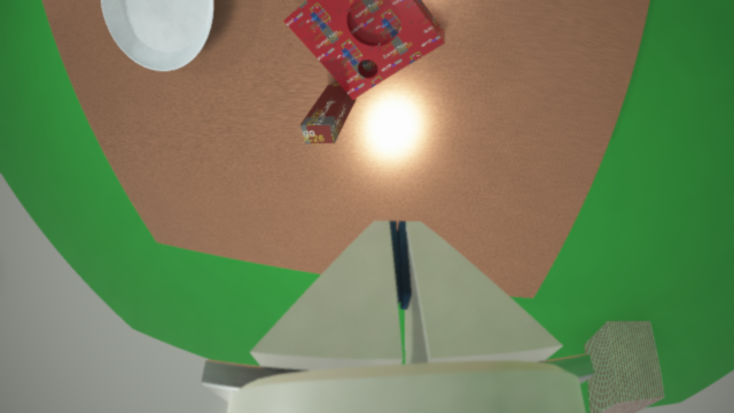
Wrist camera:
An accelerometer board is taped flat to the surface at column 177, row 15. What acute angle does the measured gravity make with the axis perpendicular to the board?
About 0 deg
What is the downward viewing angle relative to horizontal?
About 44 deg
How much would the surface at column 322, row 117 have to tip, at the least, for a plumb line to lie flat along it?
About 0 deg
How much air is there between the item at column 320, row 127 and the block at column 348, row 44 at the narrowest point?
About 0.6 centimetres
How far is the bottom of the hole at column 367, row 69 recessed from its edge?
About 1.9 centimetres
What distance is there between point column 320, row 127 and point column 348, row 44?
About 9.2 centimetres
